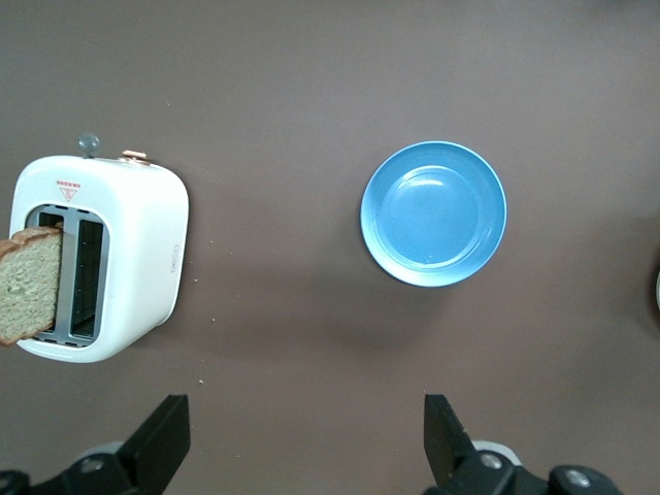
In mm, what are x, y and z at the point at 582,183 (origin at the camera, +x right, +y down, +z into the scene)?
(351, -97, 559)

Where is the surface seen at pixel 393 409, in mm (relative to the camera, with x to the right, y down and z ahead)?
(92, 243, 613)

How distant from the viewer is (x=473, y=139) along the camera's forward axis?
1.808 ft

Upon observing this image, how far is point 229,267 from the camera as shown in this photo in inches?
22.88

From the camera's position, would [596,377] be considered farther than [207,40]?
Yes

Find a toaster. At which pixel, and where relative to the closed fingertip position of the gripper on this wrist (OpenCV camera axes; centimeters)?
(142,253), offset (-20.1, -6.1, 27.7)

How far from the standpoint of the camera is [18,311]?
37.9cm

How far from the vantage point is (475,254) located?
1.826 ft

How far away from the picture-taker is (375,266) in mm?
579

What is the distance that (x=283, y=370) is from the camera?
605 millimetres

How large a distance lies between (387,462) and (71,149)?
0.661m

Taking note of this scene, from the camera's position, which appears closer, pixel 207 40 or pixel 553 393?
pixel 207 40

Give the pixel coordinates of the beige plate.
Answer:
(658, 292)

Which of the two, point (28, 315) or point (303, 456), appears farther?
point (303, 456)

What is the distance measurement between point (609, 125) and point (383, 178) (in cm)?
32.3

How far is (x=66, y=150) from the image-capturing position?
0.557 m

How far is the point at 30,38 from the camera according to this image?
53.6cm

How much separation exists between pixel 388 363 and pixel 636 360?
376 mm

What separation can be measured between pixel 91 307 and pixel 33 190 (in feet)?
0.462

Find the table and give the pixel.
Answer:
(258,278)
